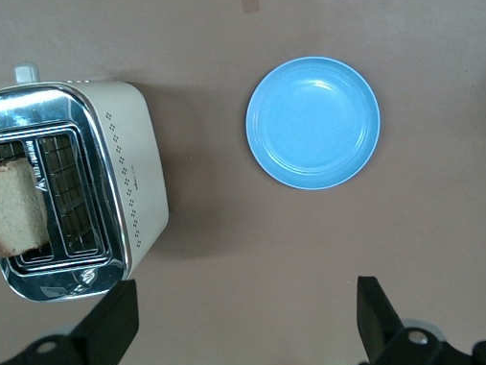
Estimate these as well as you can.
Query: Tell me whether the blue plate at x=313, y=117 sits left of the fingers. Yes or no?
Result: no
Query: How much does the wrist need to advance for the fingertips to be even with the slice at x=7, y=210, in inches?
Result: 9 inches ahead.
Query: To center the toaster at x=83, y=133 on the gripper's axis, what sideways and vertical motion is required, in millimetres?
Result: In the tool frame, pointing the fingers straight at the toaster at x=83, y=133 calls for a shift of 192 millimetres left and 54 millimetres up.
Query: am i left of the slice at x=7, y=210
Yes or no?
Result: no
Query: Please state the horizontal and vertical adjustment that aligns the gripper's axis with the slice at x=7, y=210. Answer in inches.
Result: The in-plane displacement from the gripper axis to the slice at x=7, y=210 amounts to 11 inches left and 1 inch down.
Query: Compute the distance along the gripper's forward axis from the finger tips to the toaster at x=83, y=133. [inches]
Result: About 9 inches, forward only.
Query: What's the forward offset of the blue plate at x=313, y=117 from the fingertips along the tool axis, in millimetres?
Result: 409 millimetres forward.
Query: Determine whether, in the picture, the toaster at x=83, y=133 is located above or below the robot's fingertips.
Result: The toaster at x=83, y=133 appears above the robot's fingertips in the picture.
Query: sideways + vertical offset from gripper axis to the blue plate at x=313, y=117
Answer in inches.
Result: The gripper should go 3 inches right and 3 inches up.
